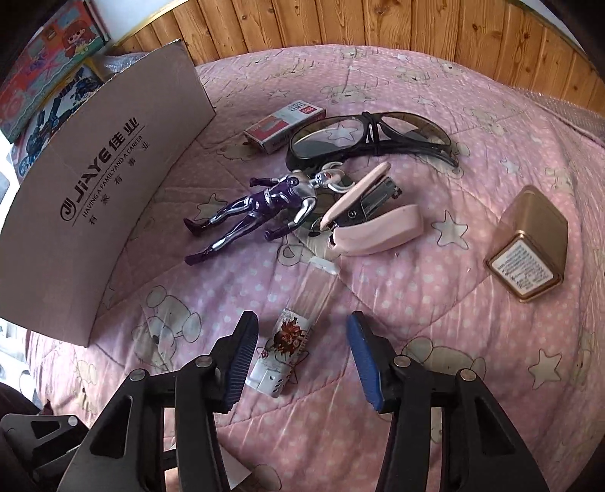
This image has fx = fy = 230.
Find the distance between the point at (262, 246) and the camera.
The point at (262, 246) sits about 0.148 meters away.

Of the point at (163, 126) and the point at (123, 327), which is a longer way from the camera?
I think the point at (163, 126).

I want to know how far the point at (452, 281) is from the camera.
Approximately 0.119 meters.

Is the point at (340, 310) set back farther from the camera than the point at (232, 98)? (yes/no)
no

what is distance between the point at (232, 98) and the point at (163, 126)
About 0.130 meters apart.

I want to know how far the point at (311, 203) is from the camera.
That's 0.134 meters.

how far is the point at (262, 246) from the point at (311, 203) in real life
Just about 0.042 meters.

How far from the point at (123, 327) is the point at (452, 281)?
Around 0.238 meters, point to point.

